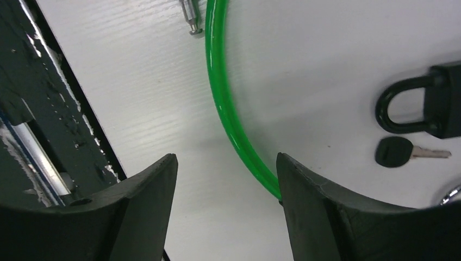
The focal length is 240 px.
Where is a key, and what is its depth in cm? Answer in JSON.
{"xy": [396, 150], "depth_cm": 18.7}
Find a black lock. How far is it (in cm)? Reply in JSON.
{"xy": [441, 84], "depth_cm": 15.8}
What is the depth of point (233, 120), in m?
0.18
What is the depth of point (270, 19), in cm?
16.0
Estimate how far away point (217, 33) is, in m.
0.16
